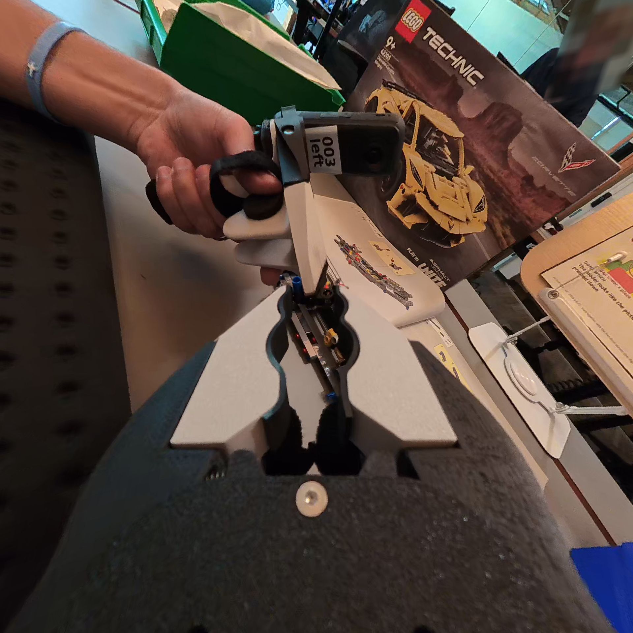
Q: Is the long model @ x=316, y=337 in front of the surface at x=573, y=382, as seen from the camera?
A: Yes.
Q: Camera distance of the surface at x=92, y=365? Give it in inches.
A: 5.9 inches.
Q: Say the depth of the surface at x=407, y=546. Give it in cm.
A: 4.4 centimeters.
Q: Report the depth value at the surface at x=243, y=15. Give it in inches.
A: 13.8 inches.
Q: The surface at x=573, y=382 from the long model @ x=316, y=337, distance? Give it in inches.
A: 78.7 inches.
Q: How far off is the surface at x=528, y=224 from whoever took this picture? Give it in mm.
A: 370 millimeters.
